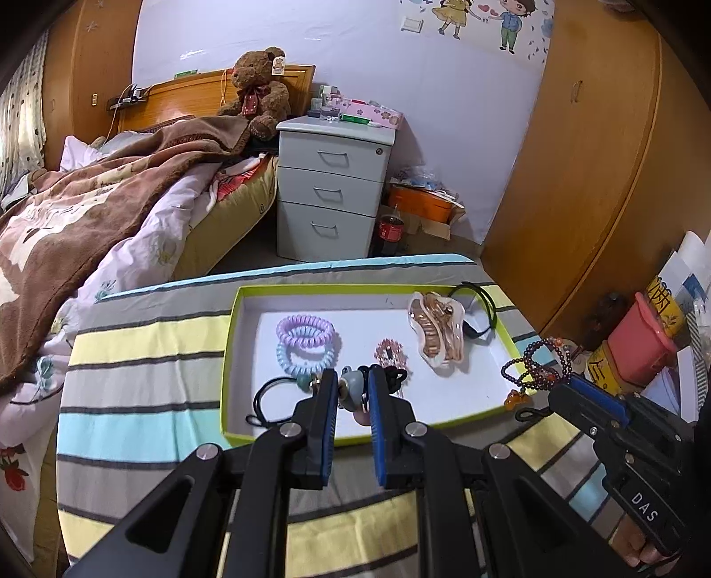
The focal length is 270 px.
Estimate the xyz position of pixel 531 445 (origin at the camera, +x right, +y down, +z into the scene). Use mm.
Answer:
(181, 140, 205)

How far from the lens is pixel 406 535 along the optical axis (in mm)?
146

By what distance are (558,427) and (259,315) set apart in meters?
0.35

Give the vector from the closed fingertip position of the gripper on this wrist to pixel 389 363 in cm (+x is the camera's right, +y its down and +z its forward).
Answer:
(3.6, 1.9, 12.3)

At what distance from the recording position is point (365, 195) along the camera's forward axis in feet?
3.00

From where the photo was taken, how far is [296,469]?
0.216 feet

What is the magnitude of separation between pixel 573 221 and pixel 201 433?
967 mm

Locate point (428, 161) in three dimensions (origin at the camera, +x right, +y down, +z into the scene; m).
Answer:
(0.379, -0.715, 1.183)

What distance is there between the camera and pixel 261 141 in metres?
0.86

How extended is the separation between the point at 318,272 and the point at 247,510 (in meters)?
0.30

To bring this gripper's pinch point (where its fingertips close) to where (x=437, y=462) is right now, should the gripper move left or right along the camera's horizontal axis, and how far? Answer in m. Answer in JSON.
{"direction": "right", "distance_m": 0.024}

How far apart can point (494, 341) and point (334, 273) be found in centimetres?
21.0

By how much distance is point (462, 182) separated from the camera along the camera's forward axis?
47.93 inches

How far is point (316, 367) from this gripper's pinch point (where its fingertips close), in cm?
10.7

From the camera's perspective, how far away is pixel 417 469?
2.58 inches

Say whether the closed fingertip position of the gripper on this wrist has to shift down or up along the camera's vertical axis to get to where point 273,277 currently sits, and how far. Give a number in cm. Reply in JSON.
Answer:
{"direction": "up", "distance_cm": 6.9}

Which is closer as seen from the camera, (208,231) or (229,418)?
(229,418)

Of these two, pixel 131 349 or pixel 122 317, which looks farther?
pixel 122 317

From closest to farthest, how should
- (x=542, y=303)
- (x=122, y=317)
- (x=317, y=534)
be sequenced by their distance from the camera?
(x=317, y=534), (x=122, y=317), (x=542, y=303)

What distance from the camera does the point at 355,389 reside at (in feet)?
0.39

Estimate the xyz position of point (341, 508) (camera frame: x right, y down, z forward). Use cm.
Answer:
(-0.7, 14.6, 15.8)

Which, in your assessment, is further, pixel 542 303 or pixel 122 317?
pixel 542 303

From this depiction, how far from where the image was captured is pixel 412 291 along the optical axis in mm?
298

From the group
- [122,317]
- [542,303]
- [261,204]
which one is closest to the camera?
[122,317]

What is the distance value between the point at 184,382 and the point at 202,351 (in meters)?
0.04

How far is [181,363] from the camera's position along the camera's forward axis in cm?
21.5

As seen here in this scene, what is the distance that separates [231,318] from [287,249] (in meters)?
0.95
